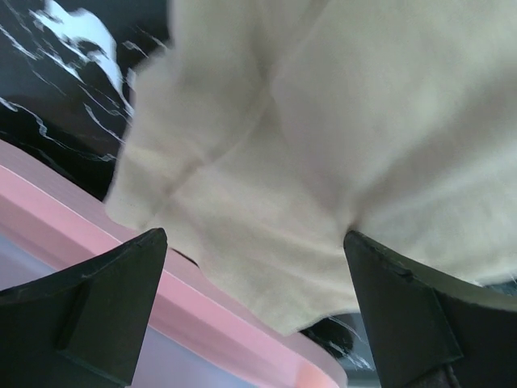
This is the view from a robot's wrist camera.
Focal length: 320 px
> what sideways move puts the gripper in line with the cloth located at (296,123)?
Right by 1.6 centimetres
> if the hand moves 4 centimetres straight ahead, does it still fall short of the cloth
Nope
